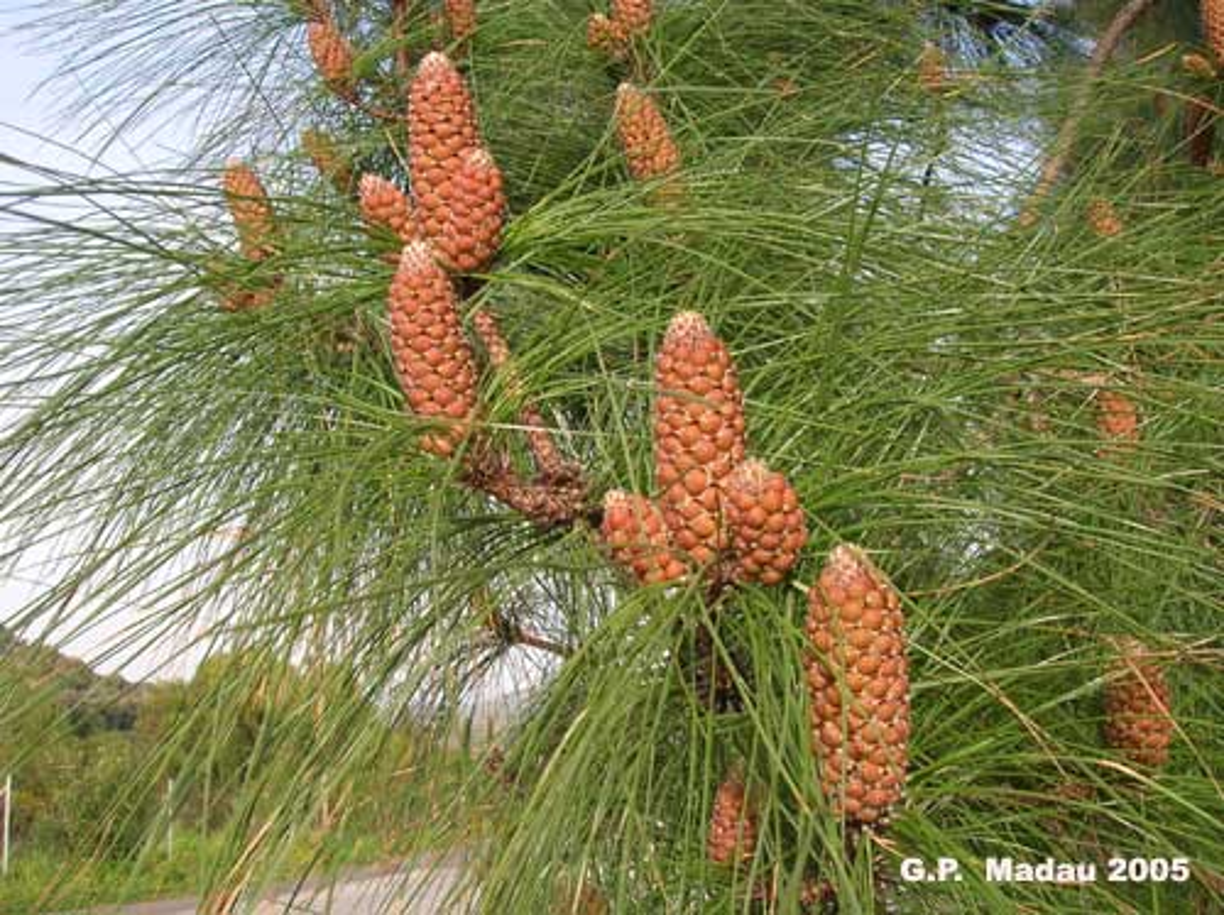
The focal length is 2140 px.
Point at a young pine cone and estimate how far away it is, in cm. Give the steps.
Pixel: (858, 686)
Edge pixels: (848, 546), (867, 823)
Size in the image = √((867 − 848)² + (823 − 546)²) = 278 px
True size ≈ 9.7 cm
Depth = focal length × true size ÷ size in the image = 2140 × 9.7 ÷ 278 = 74.7 cm
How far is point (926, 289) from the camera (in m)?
0.933
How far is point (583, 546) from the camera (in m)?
0.883
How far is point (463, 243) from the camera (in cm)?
90.2
